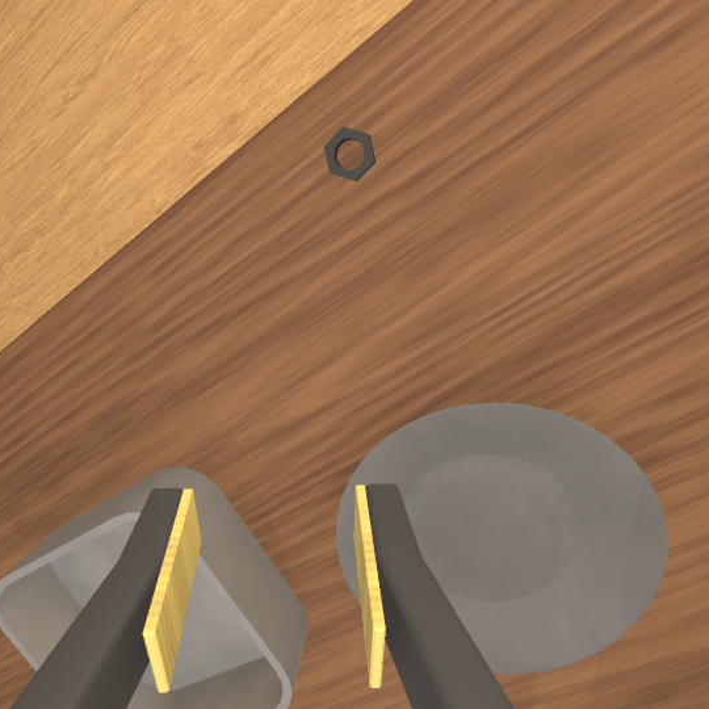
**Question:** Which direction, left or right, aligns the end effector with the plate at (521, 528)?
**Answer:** right

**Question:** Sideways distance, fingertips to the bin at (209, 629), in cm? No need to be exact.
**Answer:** left by 7 centimeters

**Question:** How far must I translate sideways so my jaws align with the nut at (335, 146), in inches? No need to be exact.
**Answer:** right by 1 inch

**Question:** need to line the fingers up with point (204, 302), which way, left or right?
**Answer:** left

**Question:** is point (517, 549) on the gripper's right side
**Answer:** yes

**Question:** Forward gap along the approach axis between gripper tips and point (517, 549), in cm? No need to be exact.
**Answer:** 14 centimeters

